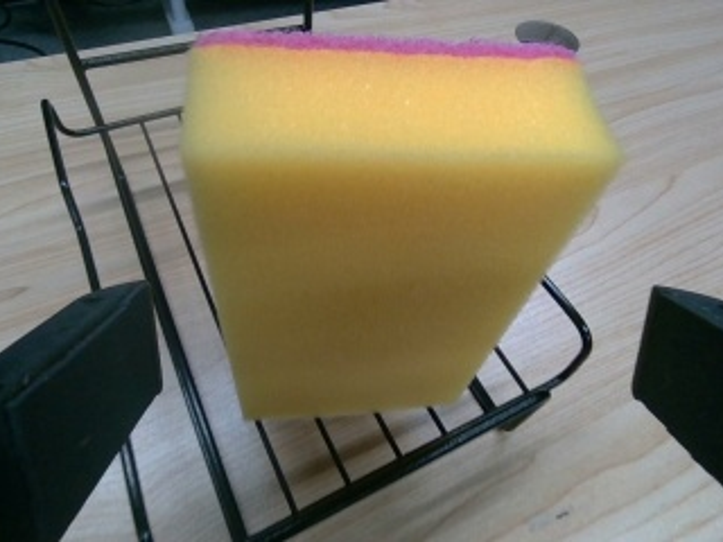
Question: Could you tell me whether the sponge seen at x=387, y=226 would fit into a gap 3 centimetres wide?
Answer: nope

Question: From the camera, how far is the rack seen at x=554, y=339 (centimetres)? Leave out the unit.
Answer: 22.0

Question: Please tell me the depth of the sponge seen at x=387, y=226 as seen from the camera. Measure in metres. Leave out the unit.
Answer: 0.083

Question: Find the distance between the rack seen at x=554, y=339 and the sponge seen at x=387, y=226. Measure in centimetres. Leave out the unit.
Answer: 16.7

